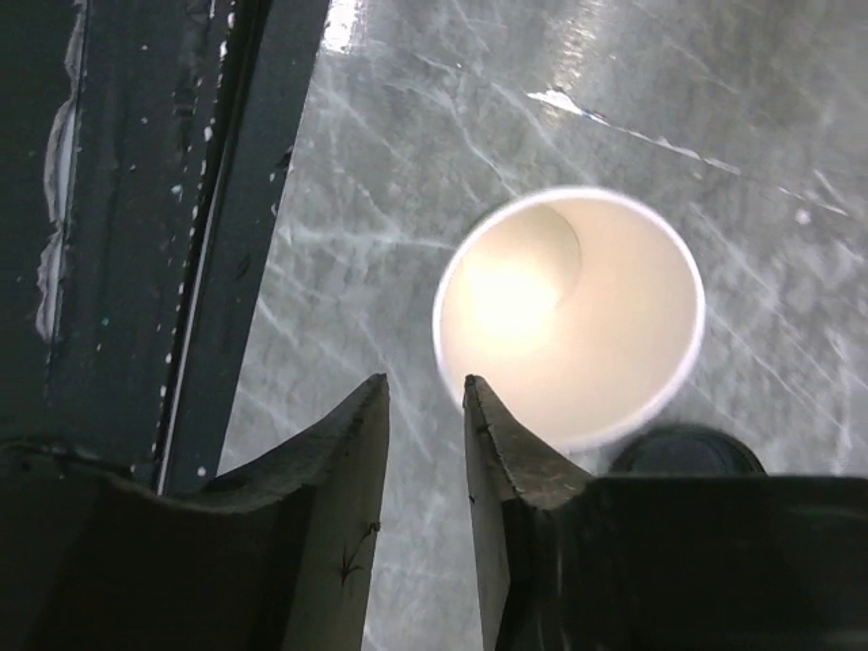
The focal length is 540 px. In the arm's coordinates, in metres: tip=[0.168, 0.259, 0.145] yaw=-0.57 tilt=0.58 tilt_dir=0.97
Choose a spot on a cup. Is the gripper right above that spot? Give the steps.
Cup: pixel (571, 299)
Going straight down, the gripper lands at: (431, 280)
Gap right in the picture ~ 0.071 m
Gap up in the picture ~ -0.008 m
Picture right, in the arm's axes = (cos(yaw), sin(yaw)) = (cos(-0.57), sin(-0.57)) = (0.842, -0.540)
Picture up, in the arm's axes = (-sin(yaw), cos(yaw)) = (0.540, 0.842)
Move = gap right * picture right + gap up * picture up = 0.071 * (0.842, -0.540) + (-0.008) * (0.540, 0.842) = (0.055, -0.045) m
Target = tip + move = (0.168, 0.259) + (0.055, -0.045) = (0.223, 0.214) m
Distance to move = sqrt(0.055**2 + (-0.045)**2) = 0.071 m
Lined up (within 0.02 m)? 0.071 >= 0.02, so no
